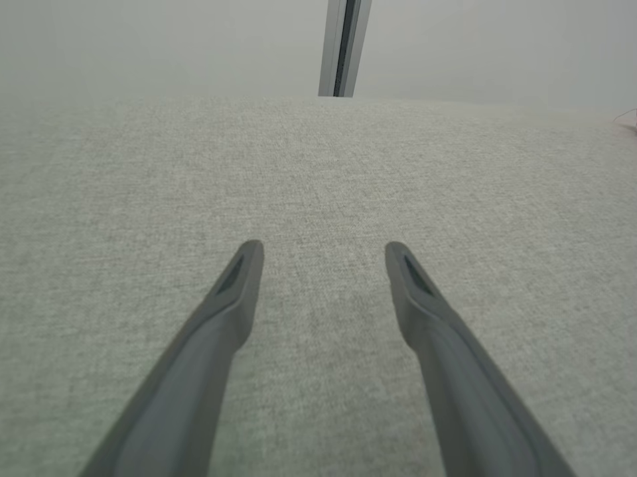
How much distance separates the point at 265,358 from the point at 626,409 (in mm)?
123

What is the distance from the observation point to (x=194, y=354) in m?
0.070

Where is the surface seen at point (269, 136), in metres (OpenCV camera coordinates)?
(-0.031, -0.066, 0.208)

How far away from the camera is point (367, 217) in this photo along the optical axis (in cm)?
15.6

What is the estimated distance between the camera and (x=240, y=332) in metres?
0.083

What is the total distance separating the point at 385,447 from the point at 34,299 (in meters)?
0.123

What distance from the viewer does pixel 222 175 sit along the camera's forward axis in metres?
0.172

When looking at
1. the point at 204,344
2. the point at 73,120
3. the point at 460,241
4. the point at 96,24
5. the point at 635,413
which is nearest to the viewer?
the point at 204,344

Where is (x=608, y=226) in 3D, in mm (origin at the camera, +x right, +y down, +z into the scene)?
(164, -7, 170)

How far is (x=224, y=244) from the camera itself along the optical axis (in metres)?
0.137

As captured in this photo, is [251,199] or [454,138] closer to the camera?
[251,199]

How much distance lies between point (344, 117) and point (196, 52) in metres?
0.387

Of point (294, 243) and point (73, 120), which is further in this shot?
point (73, 120)

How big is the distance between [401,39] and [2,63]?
24.33 inches

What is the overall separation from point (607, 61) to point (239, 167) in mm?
949

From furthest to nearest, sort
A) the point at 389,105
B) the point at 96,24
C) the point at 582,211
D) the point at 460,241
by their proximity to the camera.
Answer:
the point at 96,24
the point at 389,105
the point at 582,211
the point at 460,241

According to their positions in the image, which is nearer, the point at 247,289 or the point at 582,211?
the point at 247,289

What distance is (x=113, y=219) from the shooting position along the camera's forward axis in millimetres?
143

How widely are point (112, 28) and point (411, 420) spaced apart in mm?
596

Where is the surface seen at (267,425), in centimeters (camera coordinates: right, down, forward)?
(-1.4, 5.2, 9.2)

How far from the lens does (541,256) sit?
0.483 ft

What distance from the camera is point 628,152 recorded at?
0.253 m

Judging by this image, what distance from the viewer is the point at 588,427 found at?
0.097 metres
